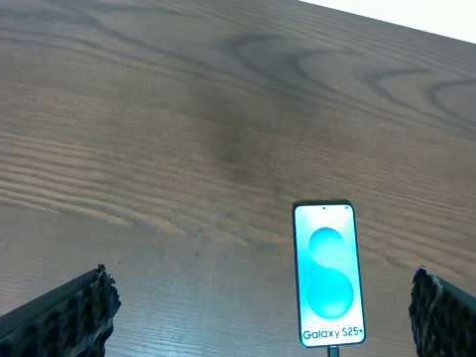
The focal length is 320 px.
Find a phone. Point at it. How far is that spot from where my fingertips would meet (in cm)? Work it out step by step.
Where the fingertips would meet: pixel (264, 292), depth ~ 9.5 cm
Phone: pixel (331, 325), depth ~ 35.7 cm
Ahead = object depth - fingertip depth = 35.7 - 9.5 = 26.2 cm
Right of the fingertips ~ 7.2 cm
Down from the fingertips ~ 13.0 cm
Total distance = sqrt(ahead**2 + right**2 + down**2) = sqrt(26.2**2 + 7.2**2 + 13.0**2) = 30.1 cm
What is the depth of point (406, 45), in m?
0.47
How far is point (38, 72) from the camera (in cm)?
38.2
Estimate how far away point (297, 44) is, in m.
0.44
